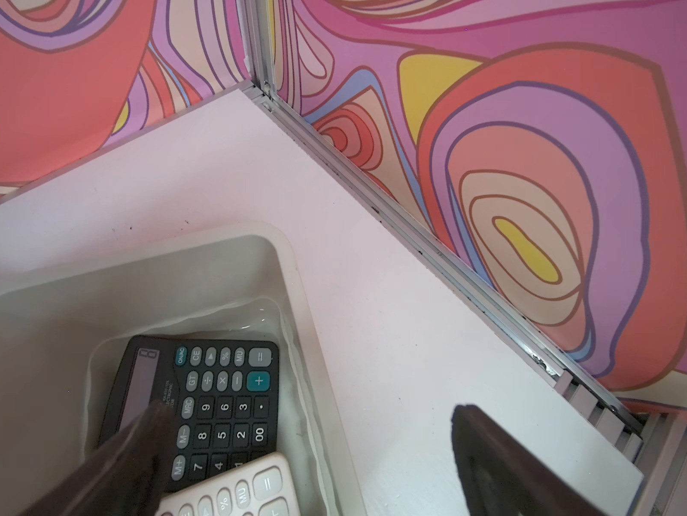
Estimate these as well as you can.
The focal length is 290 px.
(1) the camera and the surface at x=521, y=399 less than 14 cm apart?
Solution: no
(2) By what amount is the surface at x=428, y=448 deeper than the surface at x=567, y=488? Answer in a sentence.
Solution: The surface at x=428, y=448 is more remote from the camera than the surface at x=567, y=488 by 22.6 cm.
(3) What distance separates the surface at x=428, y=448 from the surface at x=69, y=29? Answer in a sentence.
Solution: In the real scene, the surface at x=428, y=448 and the surface at x=69, y=29 are separated by 61.7 cm, point to point.
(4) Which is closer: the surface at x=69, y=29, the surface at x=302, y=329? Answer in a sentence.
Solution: Between the surface at x=69, y=29 and the surface at x=302, y=329, the one that comes first in depth is the surface at x=302, y=329.
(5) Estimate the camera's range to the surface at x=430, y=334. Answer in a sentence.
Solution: The distance between the lens and the surface at x=430, y=334 is 34.3 cm.
